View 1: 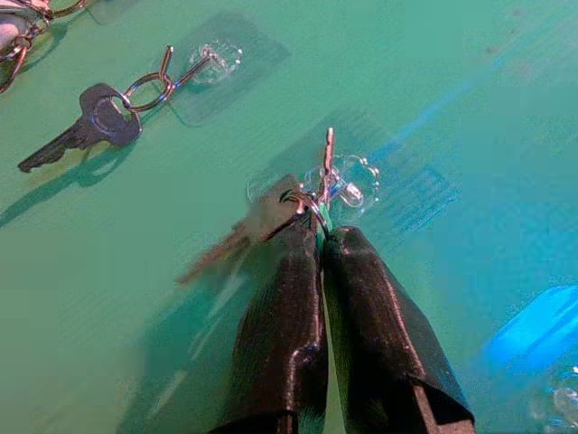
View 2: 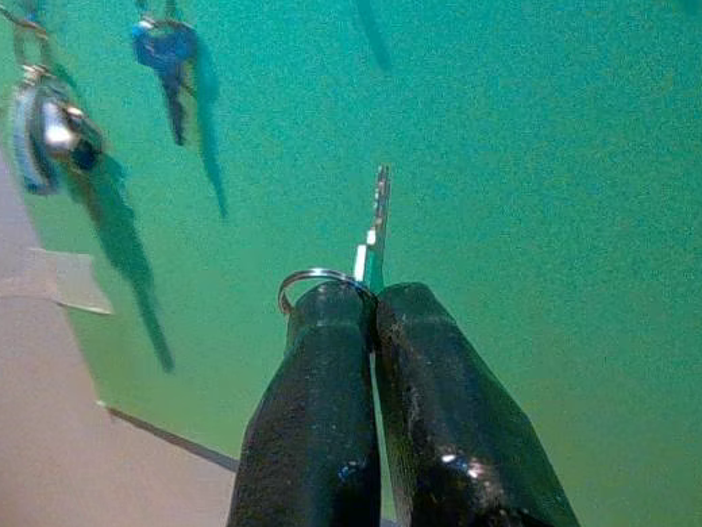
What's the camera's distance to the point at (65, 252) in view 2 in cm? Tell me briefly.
Maybe 34.9 cm.

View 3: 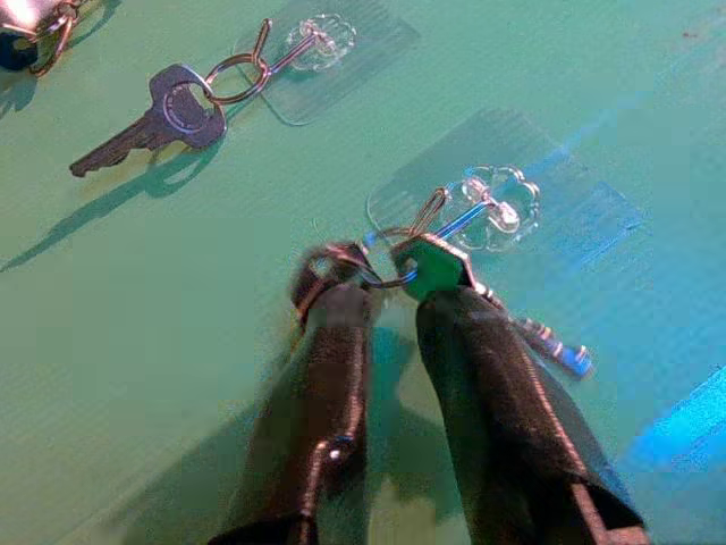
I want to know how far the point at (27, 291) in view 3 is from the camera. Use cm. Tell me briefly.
14.2 cm or so.

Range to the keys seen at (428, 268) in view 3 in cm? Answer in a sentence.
That's 11.1 cm.

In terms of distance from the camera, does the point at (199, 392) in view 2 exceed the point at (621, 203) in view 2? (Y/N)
Y

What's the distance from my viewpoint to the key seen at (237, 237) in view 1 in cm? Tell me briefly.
Maybe 12.1 cm.

